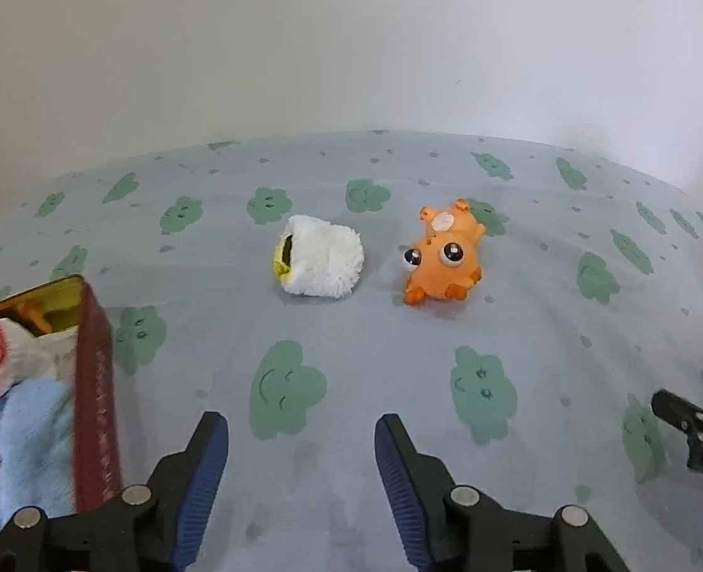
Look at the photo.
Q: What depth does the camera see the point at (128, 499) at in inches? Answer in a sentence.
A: Along the camera's viewing axis, the point at (128, 499) is 2.4 in out.
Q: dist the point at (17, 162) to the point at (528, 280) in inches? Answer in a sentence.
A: The segment joining the point at (17, 162) and the point at (528, 280) has a length of 29.7 in.
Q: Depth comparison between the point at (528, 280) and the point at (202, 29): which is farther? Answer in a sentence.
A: Of the point at (528, 280) and the point at (202, 29), the one farther from the camera is the point at (202, 29).
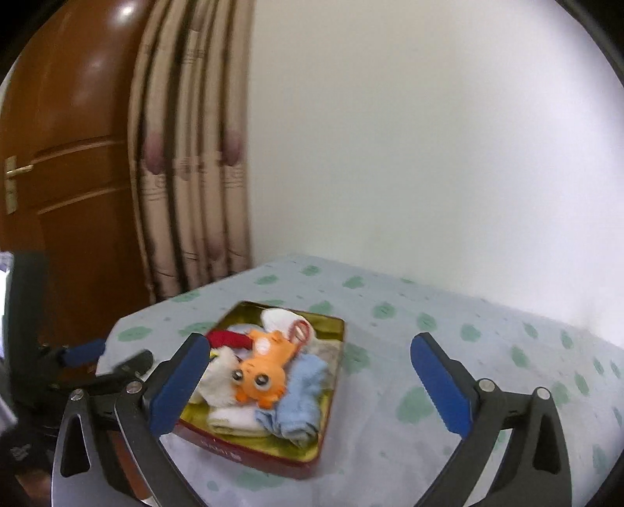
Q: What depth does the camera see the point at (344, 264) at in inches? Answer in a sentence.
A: Along the camera's viewing axis, the point at (344, 264) is 25.7 in out.
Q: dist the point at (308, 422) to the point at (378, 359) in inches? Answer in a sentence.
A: The segment joining the point at (308, 422) and the point at (378, 359) has a length of 6.7 in.
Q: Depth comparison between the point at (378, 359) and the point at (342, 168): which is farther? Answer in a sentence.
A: Of the point at (378, 359) and the point at (342, 168), the one farther from the camera is the point at (342, 168).
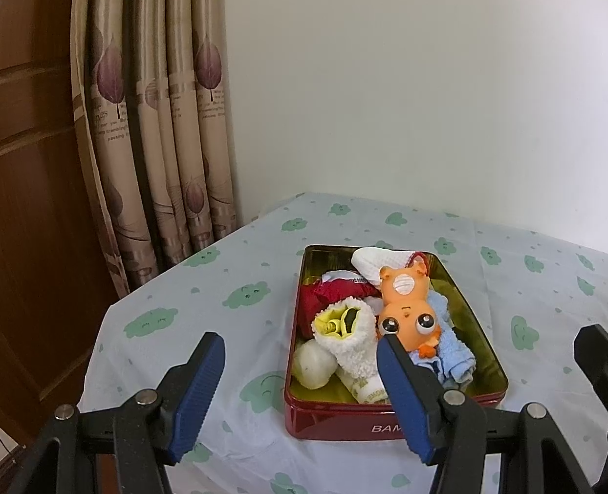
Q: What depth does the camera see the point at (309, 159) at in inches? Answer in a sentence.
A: Along the camera's viewing axis, the point at (309, 159) is 29.8 in out.
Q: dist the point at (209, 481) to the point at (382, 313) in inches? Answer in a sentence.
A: The segment joining the point at (209, 481) and the point at (382, 313) has a length of 11.0 in.
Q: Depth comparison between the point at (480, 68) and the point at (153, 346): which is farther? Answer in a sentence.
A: Of the point at (480, 68) and the point at (153, 346), the one farther from the camera is the point at (480, 68).
